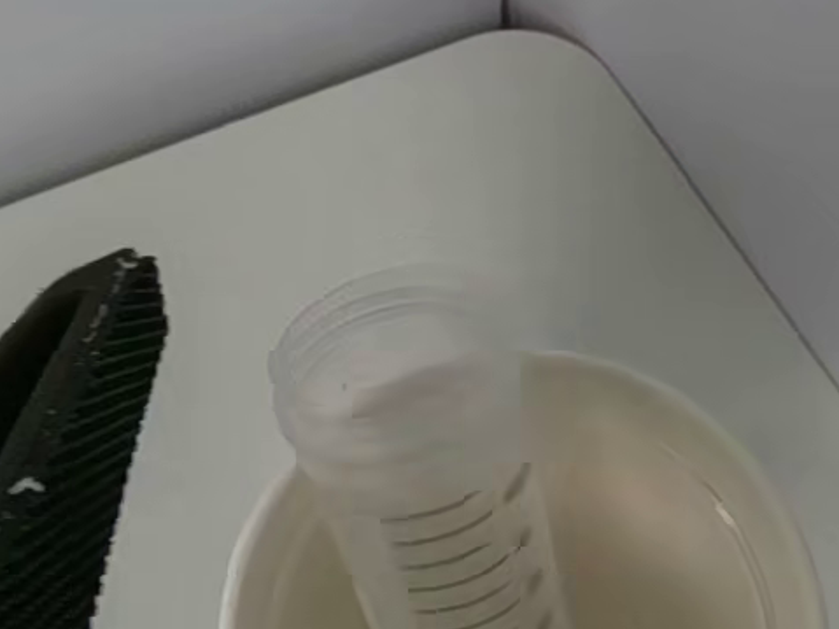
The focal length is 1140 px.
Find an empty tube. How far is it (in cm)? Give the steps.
Location: (438, 517)
Endpoints: (362, 603), (549, 523)
Size in the image = √((549 - 362)² + (603 - 523)²) = 203 px
True size ≈ 2.9 cm
Distance from the camera = focal length × true size / size in the image = 1140 × 2.9 / 203 = 16.3 cm
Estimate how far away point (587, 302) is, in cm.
27.7
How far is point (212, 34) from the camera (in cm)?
29.6
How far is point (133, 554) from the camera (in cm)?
24.6
